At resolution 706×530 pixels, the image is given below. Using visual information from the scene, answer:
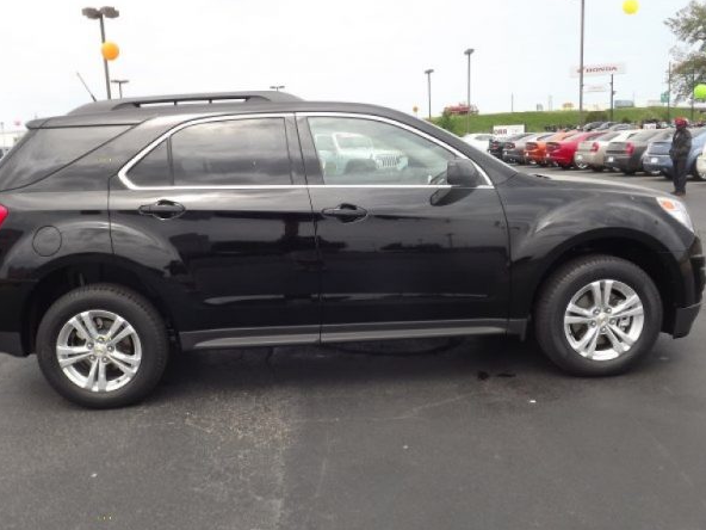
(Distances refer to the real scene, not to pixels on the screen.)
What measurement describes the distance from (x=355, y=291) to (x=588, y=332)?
150cm

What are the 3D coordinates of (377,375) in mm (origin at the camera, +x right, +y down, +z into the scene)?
(162, 738, 4554)

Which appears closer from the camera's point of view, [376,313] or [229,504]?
[229,504]

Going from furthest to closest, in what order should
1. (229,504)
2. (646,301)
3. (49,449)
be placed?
(646,301) > (49,449) > (229,504)

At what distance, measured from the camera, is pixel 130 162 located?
4.05 m

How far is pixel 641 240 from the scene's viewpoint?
14.2 feet

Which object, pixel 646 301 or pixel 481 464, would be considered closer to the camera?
pixel 481 464

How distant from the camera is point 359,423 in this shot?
3.80m

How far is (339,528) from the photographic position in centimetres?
279

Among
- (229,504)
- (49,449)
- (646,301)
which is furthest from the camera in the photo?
(646,301)

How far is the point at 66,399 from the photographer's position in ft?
13.5

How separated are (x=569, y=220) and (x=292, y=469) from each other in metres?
2.25

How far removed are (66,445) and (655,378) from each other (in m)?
3.53

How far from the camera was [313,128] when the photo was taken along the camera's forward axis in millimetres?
4176

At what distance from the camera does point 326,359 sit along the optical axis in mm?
4918

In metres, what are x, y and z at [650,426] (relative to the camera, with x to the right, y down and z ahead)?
(1.58, 0.86, 3.65)

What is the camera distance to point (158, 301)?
13.4 ft

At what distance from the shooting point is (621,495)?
298 centimetres

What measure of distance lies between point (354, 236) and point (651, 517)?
82.7 inches

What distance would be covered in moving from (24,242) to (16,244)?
0.05 metres

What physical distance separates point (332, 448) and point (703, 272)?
2.69m

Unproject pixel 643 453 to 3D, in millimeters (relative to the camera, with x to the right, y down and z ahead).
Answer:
(1420, 920, 3359)

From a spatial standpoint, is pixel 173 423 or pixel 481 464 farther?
pixel 173 423
